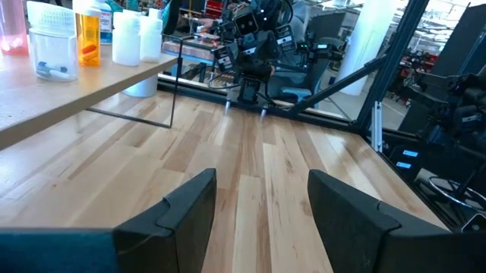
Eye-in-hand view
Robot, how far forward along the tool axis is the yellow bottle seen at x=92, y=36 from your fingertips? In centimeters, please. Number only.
21.0
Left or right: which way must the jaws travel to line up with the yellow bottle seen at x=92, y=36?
left
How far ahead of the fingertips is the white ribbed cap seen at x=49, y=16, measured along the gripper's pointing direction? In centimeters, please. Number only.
13.0
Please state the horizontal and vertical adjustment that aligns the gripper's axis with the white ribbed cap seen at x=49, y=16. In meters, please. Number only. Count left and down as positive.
0.174, -0.082
